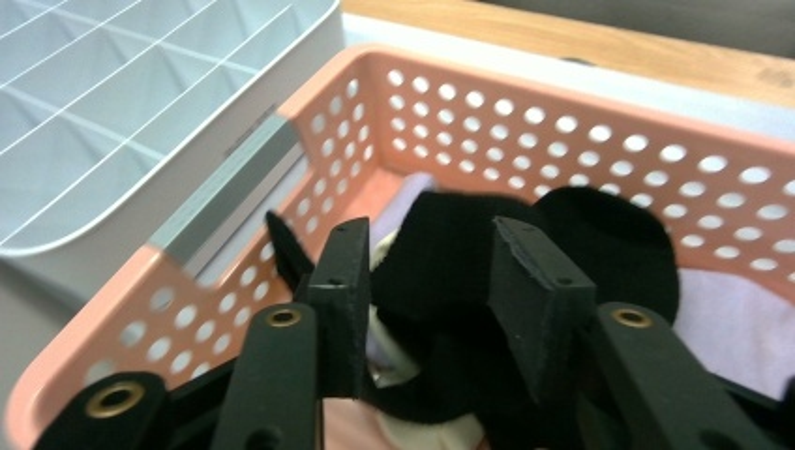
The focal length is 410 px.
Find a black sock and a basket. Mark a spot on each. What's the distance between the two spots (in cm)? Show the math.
Black sock: at (602, 233), depth: about 20.2 cm
Basket: at (565, 113), depth: about 18.3 cm
Gap across the image: about 6.1 cm
Depth gap = 20.2 - 18.3 = 1.9 cm
Distance = sqrt(gap across the image^2 + depth gap^2) = sqrt(6.1^2 + 1.9^2) = 6.4 cm
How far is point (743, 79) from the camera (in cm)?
32.3
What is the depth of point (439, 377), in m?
0.148
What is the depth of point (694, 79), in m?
0.328
